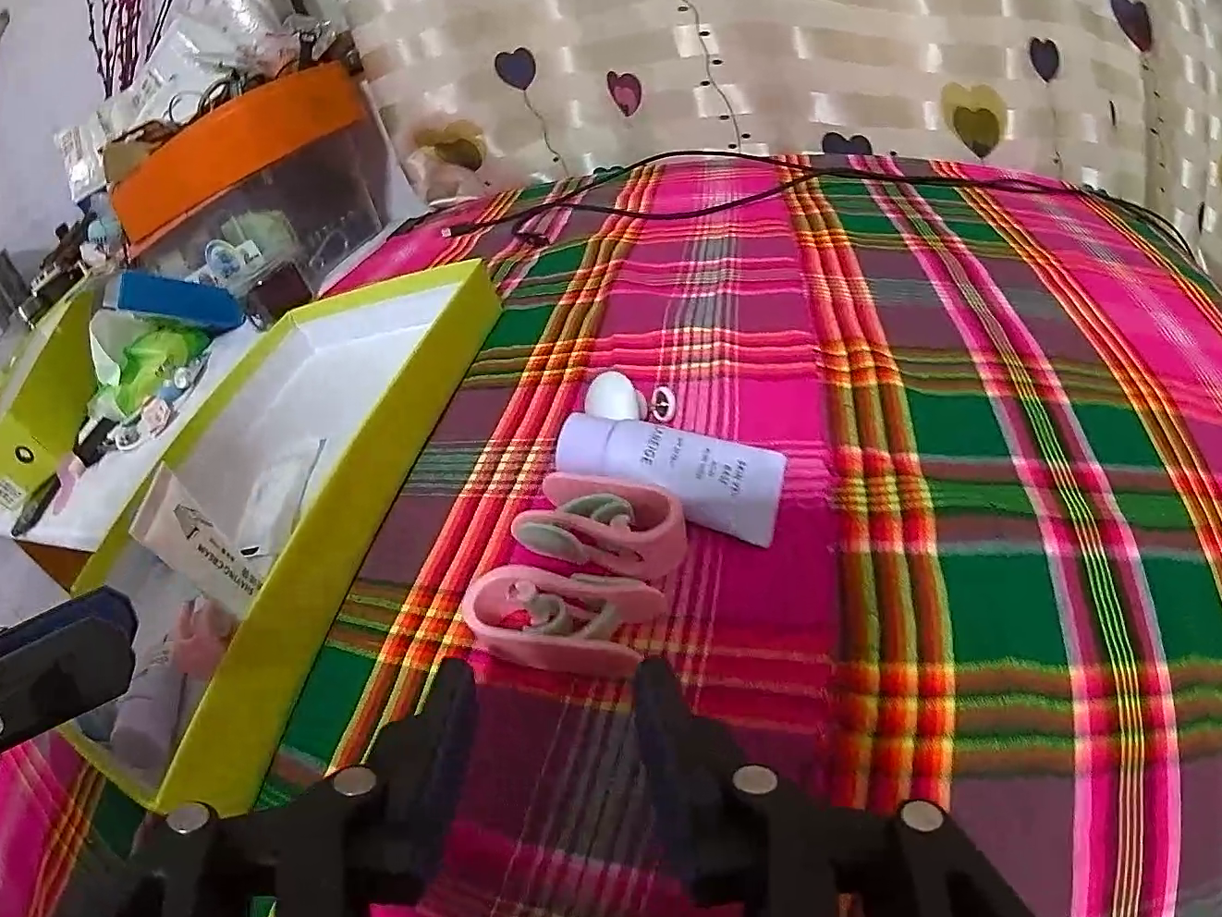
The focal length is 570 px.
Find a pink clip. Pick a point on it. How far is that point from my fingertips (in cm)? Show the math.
Where the fingertips would meet: at (560, 680), depth ≈ 12.9 cm
Pink clip: at (574, 615), depth ≈ 14.5 cm
Ahead = object depth - fingertip depth = 14.5 - 12.9 = 1.6 cm
Right of the fingertips ≈ 0.4 cm
Down from the fingertips ≈ -1.3 cm
Total distance = √(ahead² + right² + down²) = √(1.6² + 0.4² + (-1.3)²) = 2.1 cm
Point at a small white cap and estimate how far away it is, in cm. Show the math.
Pixel: (585, 435)
Opposite edges: (578, 474), (588, 416)
Apparent size = √((588 - 578)² + (474 - 416)²) = 59 px
Physical size ≈ 1.9 cm
Distance = focal length · physical size / apparent size = 570 · 1.9 / 59 = 18.4 cm
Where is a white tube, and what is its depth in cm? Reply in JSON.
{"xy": [169, 522], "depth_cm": 14.0}
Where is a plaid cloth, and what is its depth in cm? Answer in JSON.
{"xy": [1036, 623], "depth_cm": 10.8}
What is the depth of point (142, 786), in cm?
13.2
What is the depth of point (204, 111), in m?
0.330
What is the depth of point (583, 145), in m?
0.471
